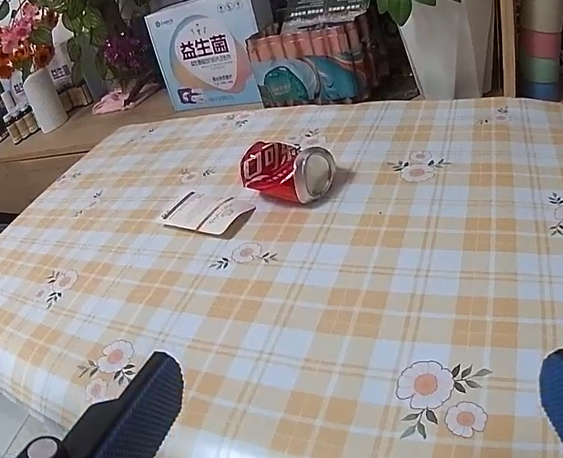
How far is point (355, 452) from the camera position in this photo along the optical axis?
10.16 inches

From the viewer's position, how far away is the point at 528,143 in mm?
488

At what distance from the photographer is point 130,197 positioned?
0.635 metres

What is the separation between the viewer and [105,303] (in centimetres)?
45.1

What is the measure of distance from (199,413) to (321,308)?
0.132m

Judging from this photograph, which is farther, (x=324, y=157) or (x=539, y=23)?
(x=539, y=23)

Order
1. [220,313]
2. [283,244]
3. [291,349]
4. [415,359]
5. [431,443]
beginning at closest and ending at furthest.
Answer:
[431,443]
[415,359]
[291,349]
[220,313]
[283,244]

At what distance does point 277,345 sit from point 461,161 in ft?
1.017

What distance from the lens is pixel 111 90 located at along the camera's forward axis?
1361 mm

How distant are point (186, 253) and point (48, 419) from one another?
0.765ft

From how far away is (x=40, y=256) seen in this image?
22.65 inches

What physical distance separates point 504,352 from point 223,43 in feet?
2.564

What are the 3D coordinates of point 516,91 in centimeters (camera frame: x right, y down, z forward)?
(36.7, -22.5, 61.8)

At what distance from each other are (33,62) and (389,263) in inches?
50.39

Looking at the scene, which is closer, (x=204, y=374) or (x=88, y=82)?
(x=204, y=374)

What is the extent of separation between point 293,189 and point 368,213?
8.2cm

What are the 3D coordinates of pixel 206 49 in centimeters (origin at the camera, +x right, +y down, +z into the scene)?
(-16.7, -36.8, 87.2)

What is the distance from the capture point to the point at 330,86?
72.3 cm

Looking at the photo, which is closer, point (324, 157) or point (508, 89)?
point (324, 157)

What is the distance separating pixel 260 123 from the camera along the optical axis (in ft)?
2.384

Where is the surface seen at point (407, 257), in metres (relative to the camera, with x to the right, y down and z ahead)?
(0.112, 0.025, 0.388)

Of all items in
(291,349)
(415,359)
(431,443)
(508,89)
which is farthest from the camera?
(508,89)

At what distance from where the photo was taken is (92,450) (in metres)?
0.076
